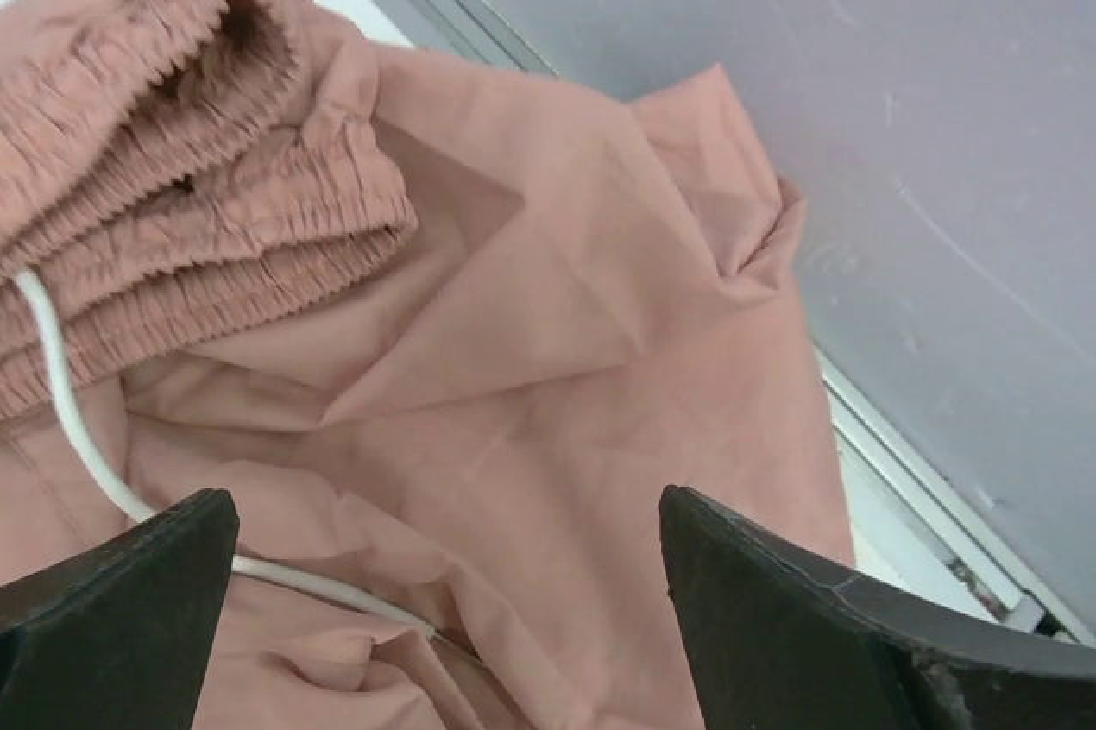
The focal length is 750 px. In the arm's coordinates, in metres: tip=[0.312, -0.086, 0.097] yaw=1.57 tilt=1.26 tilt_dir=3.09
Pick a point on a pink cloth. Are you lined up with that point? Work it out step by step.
Pink cloth: pixel (409, 266)
Where the gripper would land if lowered vertically: (407, 556)
Error right in the image ≈ -0.004 m
Error up in the image ≈ 0.079 m
Image right, in the arm's axes = (cos(yaw), sin(yaw)) = (cos(1.57), sin(1.57)) = (0.001, 1.000)
Image up, in the arm's axes = (-sin(yaw), cos(yaw)) = (-1.000, 0.001)
Move = error right · image right + error up · image up = -0.004 · (0.001, 1.000) + 0.079 · (-1.000, 0.001) = (-0.079, -0.004) m
New position = tip + move = (0.312, -0.086) + (-0.079, -0.004) = (0.233, -0.090) m
Distance to move = √((-0.079)² + (-0.004)²) = 0.079 m
Lined up (within 0.02 m)? 0.079 ≥ 0.02, so no
